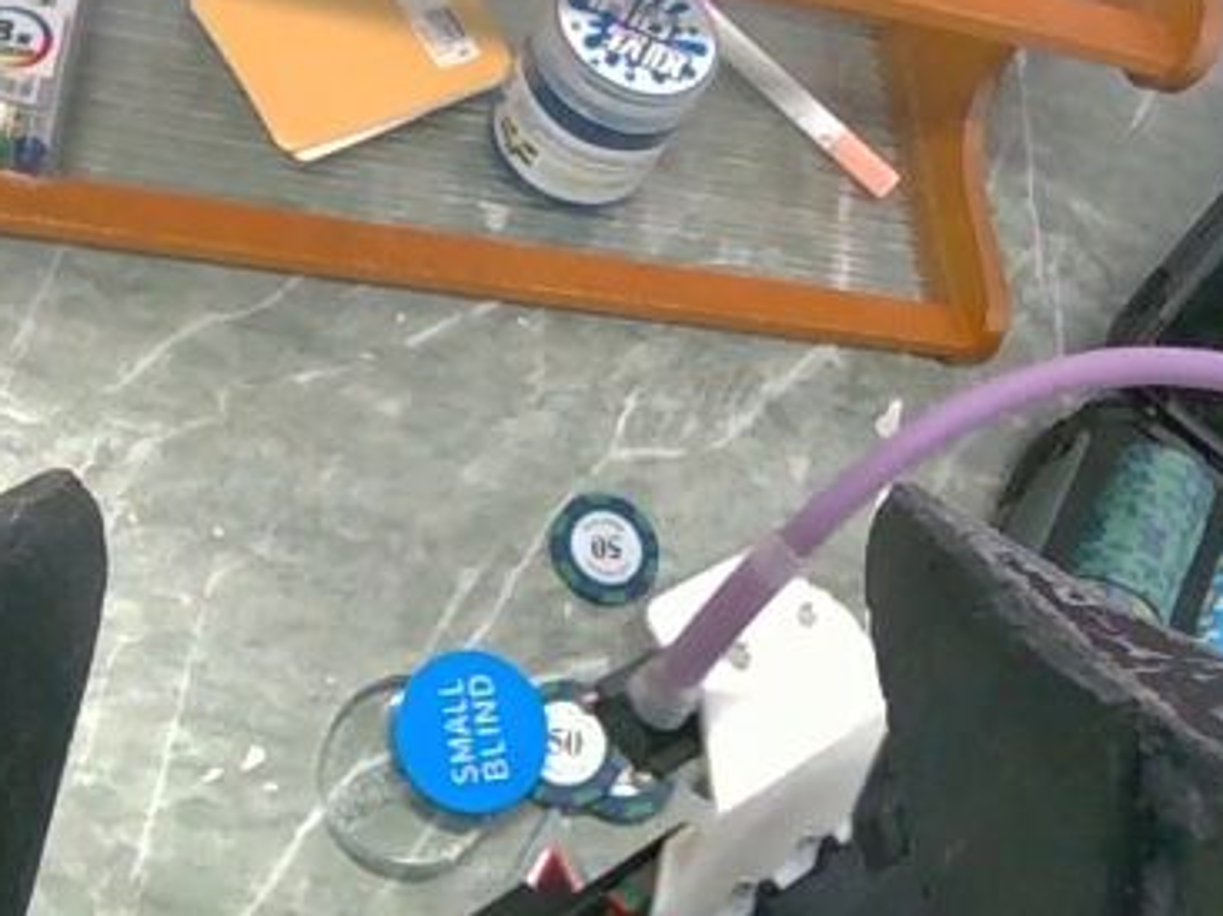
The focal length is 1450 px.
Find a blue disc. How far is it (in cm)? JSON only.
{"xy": [469, 707], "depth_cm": 44.7}
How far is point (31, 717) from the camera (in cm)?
12.8
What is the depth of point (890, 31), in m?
0.65
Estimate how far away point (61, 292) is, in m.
0.48
